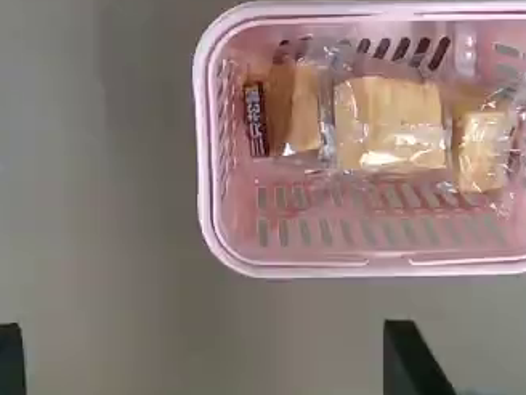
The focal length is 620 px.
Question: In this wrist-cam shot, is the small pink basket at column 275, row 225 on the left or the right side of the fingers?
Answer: right

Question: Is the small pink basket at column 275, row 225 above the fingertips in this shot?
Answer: yes

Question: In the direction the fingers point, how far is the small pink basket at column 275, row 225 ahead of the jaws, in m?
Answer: 0.346

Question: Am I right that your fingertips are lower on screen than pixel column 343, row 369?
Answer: no

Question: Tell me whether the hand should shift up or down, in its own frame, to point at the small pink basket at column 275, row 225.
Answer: down

